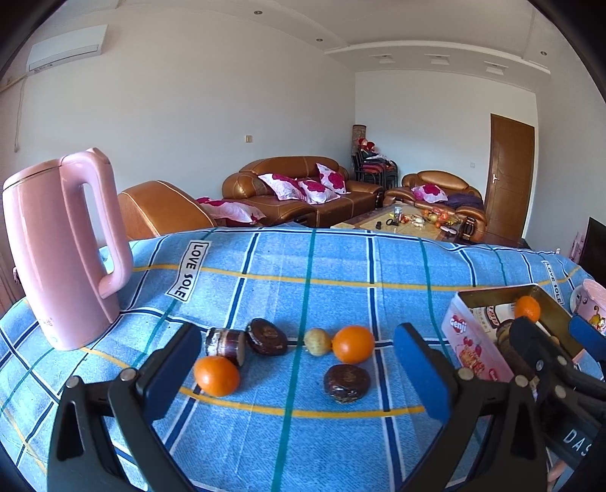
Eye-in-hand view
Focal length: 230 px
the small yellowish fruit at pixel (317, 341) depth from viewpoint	196 mm
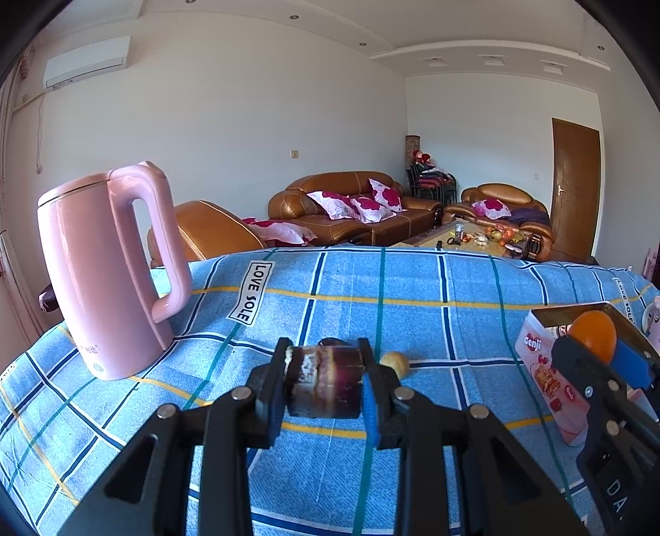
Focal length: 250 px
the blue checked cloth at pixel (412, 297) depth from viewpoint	280 mm
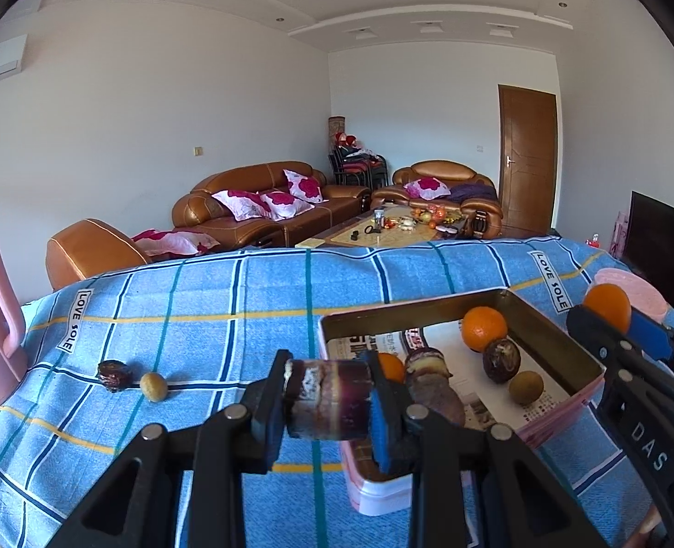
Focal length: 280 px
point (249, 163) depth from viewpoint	2848 mm
